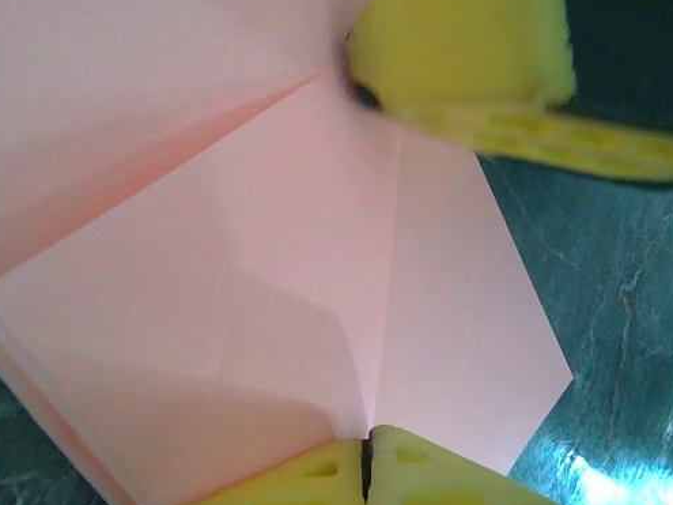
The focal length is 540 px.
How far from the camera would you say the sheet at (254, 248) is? 87 millimeters
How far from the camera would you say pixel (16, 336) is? 68 millimeters
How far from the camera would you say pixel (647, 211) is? 166 millimeters
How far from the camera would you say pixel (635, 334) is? 157 millimeters
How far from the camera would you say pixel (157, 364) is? 77 millimeters
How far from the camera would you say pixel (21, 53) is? 71 millimeters
